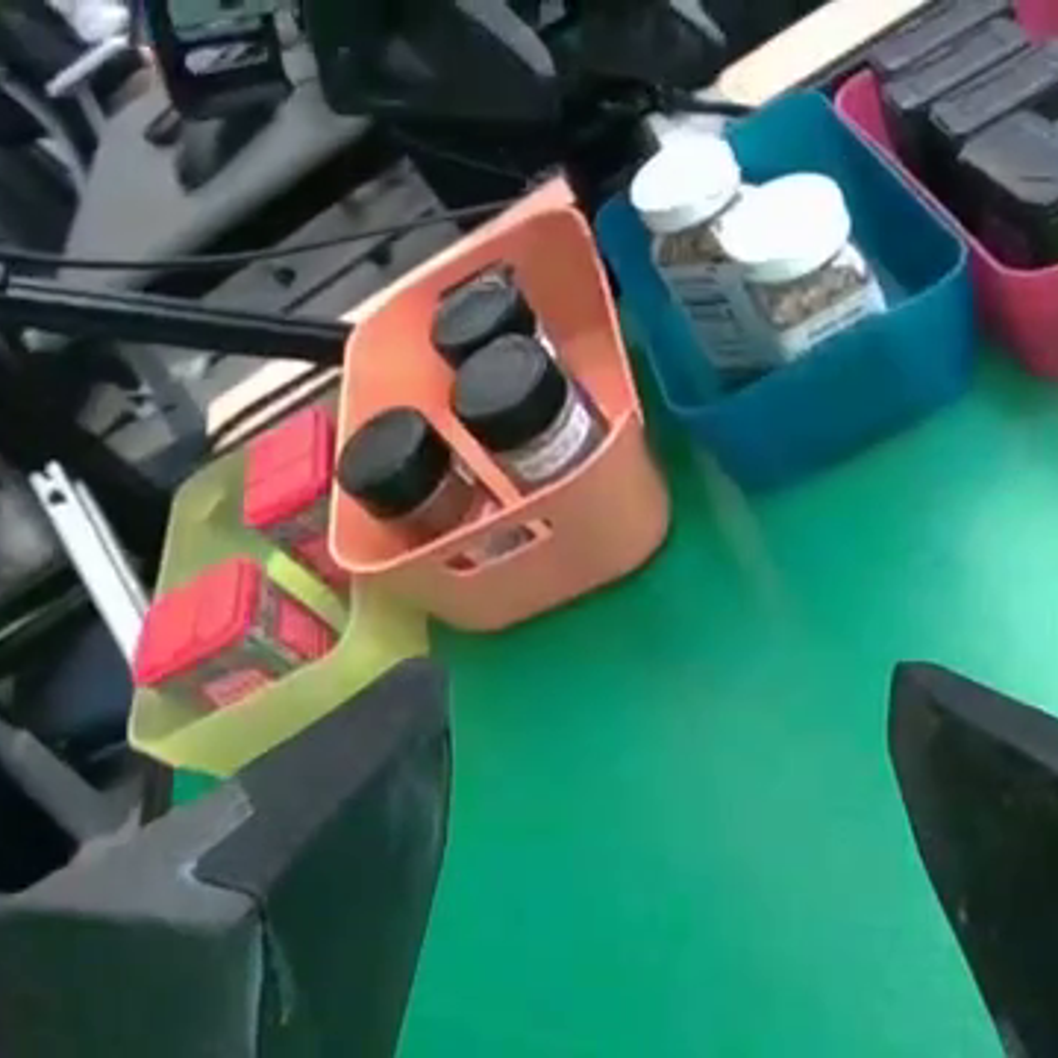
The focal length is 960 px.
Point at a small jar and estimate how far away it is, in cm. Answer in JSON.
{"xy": [524, 409], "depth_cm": 36.7}
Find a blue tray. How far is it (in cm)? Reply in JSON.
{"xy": [889, 368], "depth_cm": 37.8}
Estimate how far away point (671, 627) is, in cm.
40.5
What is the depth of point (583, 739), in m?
0.392
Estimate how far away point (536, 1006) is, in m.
0.334
